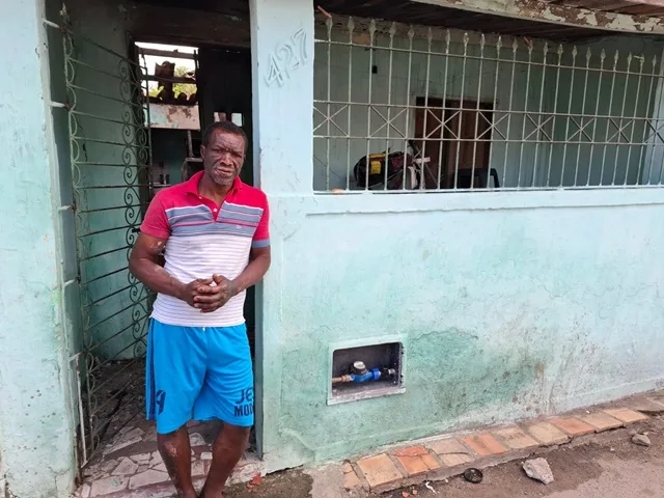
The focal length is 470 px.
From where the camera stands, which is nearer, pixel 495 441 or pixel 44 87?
pixel 44 87

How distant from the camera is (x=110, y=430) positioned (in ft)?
9.89

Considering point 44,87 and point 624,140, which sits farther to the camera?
point 624,140

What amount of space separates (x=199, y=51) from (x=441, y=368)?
10.6ft

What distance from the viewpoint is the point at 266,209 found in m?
2.28

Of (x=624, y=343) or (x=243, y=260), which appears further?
(x=624, y=343)

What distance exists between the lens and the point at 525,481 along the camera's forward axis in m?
2.89

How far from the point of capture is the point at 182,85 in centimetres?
409

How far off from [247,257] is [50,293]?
935 millimetres

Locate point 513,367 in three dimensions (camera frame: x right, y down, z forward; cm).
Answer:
(131, 86, 337)

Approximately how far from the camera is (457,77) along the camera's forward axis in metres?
4.77

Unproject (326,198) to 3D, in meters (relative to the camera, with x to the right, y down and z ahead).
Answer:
(-0.03, -0.28, 2.61)

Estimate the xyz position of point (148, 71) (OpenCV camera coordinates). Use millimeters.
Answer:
(-1460, -1419, 3719)

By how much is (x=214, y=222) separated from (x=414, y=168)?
1847 millimetres

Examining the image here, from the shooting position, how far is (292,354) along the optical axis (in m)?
2.70

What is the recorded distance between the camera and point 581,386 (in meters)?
3.68

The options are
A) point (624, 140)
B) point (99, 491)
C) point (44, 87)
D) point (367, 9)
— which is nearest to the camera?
point (44, 87)

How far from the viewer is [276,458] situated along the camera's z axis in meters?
2.77

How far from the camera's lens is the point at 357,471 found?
2848 mm

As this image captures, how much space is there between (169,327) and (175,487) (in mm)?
890

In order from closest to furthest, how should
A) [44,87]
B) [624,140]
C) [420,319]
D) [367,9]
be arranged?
[44,87]
[420,319]
[367,9]
[624,140]

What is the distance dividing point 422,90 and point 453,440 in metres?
3.22

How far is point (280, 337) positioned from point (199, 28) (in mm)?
2587
